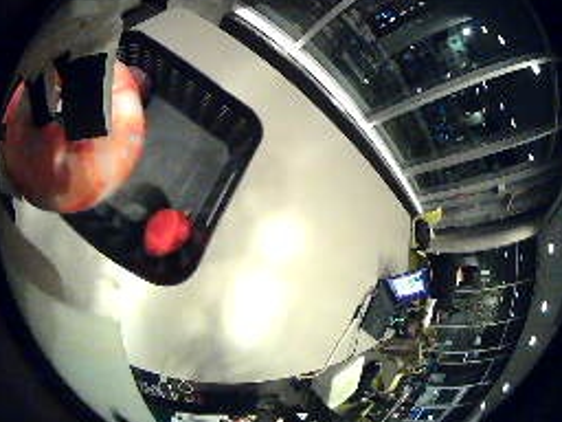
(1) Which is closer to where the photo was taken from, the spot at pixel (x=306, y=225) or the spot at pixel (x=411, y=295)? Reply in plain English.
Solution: Of the spot at pixel (x=306, y=225) and the spot at pixel (x=411, y=295), the shallower in depth is the spot at pixel (x=306, y=225).
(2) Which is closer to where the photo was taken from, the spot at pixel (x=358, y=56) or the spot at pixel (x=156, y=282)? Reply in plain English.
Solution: Of the spot at pixel (x=358, y=56) and the spot at pixel (x=156, y=282), the shallower in depth is the spot at pixel (x=156, y=282).
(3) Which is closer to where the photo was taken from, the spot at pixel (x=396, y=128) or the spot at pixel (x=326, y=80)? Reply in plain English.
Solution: Of the spot at pixel (x=396, y=128) and the spot at pixel (x=326, y=80), the shallower in depth is the spot at pixel (x=326, y=80).
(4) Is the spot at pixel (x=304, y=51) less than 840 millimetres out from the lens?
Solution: No.
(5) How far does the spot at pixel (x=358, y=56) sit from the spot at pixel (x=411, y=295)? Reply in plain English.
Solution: Measured in 3D, the distance from the spot at pixel (x=411, y=295) to the spot at pixel (x=358, y=56) is 2111 millimetres.
